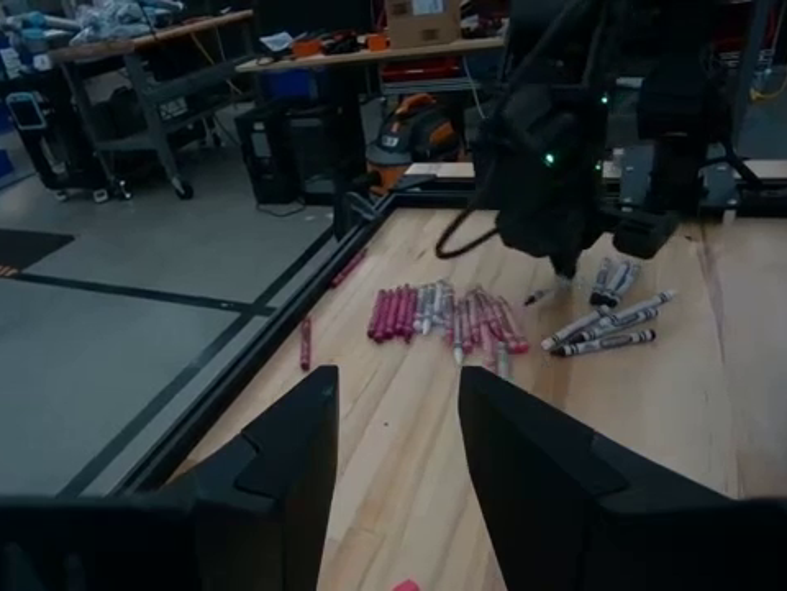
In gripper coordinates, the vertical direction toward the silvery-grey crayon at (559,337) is down.
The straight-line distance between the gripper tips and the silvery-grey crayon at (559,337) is 40.0 centimetres.
